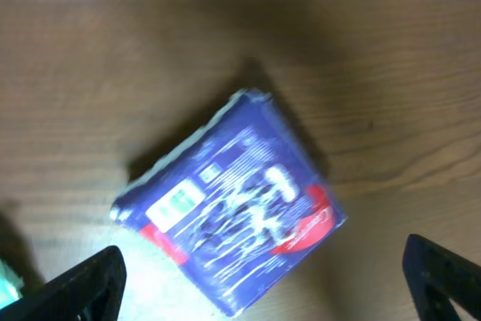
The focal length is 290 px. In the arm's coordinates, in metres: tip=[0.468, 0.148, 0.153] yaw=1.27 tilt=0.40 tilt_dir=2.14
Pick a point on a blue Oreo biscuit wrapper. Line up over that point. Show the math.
Blue Oreo biscuit wrapper: at (232, 204)
Spot straight below the gripper: (217, 192)
Error right in the picture ≈ 0.011 m
Error up in the picture ≈ -0.009 m
Picture right, in the arm's axes = (cos(yaw), sin(yaw)) = (cos(1.27), sin(1.27)) = (0.296, 0.955)
Picture up, in the arm's axes = (-sin(yaw), cos(yaw)) = (-0.955, 0.296)
Move = error right × picture right + error up × picture up = 0.011 × (0.296, 0.955) + (-0.009) × (-0.955, 0.296) = (0.012, 0.008) m
Goal = tip + move = (0.468, 0.148) + (0.012, 0.008) = (0.480, 0.156) m
Distance to move = √(0.012² + 0.008²) = 0.014 m
Lined up to begin with (within 0.02 m)? 0.014 < 0.02, so yes
